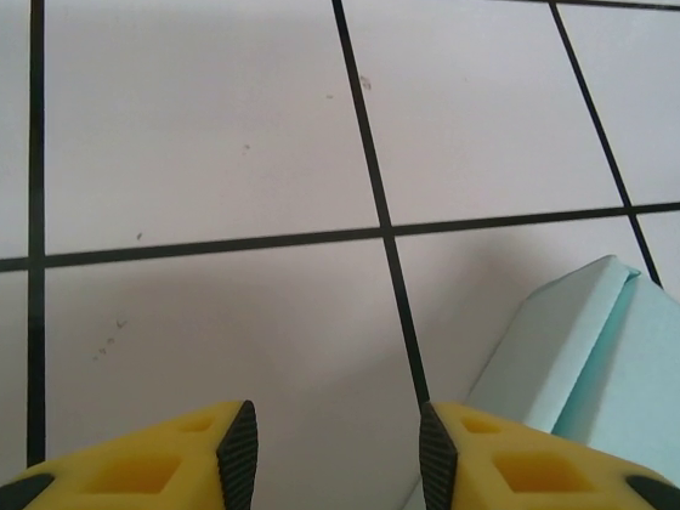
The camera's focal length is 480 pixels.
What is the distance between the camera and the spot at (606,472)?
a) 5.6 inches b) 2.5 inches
b) 2.5 inches
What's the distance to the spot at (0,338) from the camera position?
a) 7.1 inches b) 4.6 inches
b) 4.6 inches
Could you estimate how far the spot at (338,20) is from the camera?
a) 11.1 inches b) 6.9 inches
b) 6.9 inches
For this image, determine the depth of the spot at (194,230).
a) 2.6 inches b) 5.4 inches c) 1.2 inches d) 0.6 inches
b) 5.4 inches
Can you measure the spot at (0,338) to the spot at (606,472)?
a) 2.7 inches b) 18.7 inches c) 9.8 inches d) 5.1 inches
d) 5.1 inches
